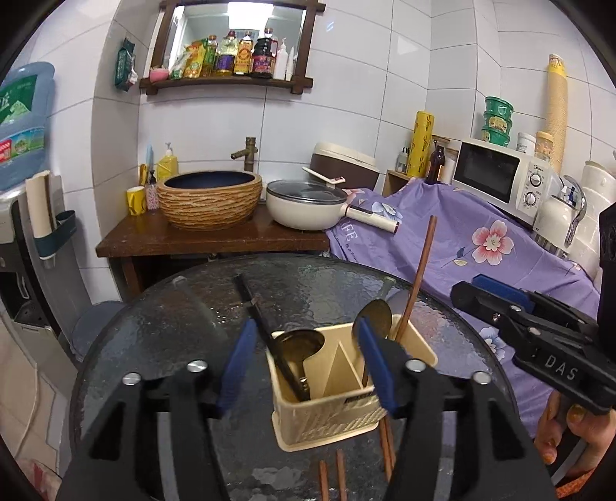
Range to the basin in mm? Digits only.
621
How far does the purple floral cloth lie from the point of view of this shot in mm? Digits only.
661
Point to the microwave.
500,177
